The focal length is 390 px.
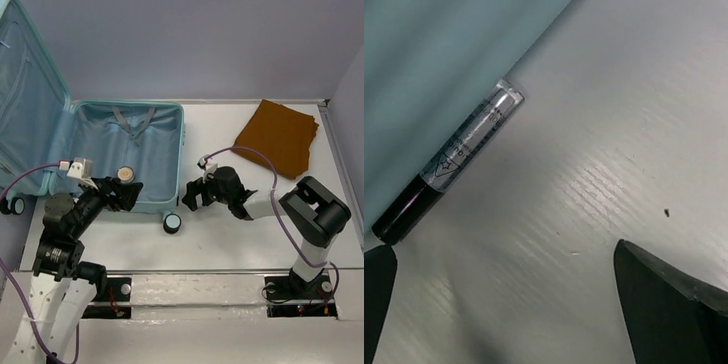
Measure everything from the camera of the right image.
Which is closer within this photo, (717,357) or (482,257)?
(717,357)

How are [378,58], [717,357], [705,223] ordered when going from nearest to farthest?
1. [717,357]
2. [378,58]
3. [705,223]

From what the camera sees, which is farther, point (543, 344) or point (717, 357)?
point (543, 344)

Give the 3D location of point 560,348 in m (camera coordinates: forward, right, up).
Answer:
(0.149, 0.006, -0.066)

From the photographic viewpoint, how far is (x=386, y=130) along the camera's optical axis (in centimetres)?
13.2

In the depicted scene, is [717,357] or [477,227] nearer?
[717,357]

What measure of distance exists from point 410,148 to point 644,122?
94mm

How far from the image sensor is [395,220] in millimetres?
168

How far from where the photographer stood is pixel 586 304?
0.149m

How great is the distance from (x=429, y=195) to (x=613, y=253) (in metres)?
0.083

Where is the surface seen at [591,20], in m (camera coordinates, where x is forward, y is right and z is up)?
(0.170, 0.019, 0.069)

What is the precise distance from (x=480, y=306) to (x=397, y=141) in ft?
0.251

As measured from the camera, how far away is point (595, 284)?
0.150m

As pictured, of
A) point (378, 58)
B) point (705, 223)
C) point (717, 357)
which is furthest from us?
point (705, 223)

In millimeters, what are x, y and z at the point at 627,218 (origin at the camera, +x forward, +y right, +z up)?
(152, 32, -14)

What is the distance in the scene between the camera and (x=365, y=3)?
9.6cm

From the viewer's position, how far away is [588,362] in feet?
0.476

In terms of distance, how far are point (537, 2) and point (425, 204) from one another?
96mm

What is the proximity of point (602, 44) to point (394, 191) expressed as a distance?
0.109 m

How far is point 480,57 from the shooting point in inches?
5.82

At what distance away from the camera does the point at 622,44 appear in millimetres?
165

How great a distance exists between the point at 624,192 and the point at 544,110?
0.049 metres

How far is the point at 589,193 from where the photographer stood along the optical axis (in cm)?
15.7
